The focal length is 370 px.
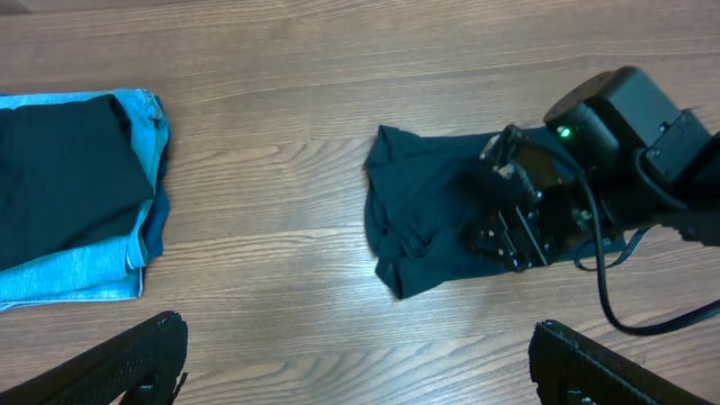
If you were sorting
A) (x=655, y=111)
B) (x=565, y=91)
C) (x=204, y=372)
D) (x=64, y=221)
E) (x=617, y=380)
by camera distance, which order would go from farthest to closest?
(x=565, y=91) → (x=204, y=372) → (x=64, y=221) → (x=655, y=111) → (x=617, y=380)

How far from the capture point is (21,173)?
1.244ft

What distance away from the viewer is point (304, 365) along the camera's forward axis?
451mm

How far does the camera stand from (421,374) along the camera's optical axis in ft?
1.487

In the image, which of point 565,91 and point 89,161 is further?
point 565,91

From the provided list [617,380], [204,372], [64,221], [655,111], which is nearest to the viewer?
[617,380]

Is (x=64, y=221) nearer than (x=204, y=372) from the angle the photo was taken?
Yes

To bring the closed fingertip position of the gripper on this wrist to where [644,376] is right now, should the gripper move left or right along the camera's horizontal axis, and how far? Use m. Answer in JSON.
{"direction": "right", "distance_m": 0.051}

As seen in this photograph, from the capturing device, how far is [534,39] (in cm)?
56.8

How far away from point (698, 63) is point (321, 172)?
0.611 m

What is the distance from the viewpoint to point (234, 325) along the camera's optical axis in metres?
0.459

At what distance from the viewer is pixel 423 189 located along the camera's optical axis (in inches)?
19.45

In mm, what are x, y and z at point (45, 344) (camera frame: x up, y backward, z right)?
(-175, -447, -390)

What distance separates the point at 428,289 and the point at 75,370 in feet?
1.438

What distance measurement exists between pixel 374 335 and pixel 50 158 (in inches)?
16.24

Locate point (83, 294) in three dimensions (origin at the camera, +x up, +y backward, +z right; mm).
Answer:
(-107, -425, -326)

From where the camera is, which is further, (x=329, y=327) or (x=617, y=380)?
(x=329, y=327)

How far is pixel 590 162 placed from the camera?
0.284 meters

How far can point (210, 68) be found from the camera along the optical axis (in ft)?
1.769

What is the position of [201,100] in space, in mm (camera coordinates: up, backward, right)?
(148, -527, -231)

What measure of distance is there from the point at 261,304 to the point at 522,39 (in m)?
0.550

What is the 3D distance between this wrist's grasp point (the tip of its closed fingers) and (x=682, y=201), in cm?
25.9

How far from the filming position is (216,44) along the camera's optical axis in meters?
0.548

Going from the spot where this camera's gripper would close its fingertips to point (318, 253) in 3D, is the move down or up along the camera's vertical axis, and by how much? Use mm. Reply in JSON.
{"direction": "down", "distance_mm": 33}

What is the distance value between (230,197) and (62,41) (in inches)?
14.18

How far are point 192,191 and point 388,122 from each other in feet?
0.949

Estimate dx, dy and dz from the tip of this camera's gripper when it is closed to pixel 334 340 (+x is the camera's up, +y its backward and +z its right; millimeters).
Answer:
(-138, -363, -33)
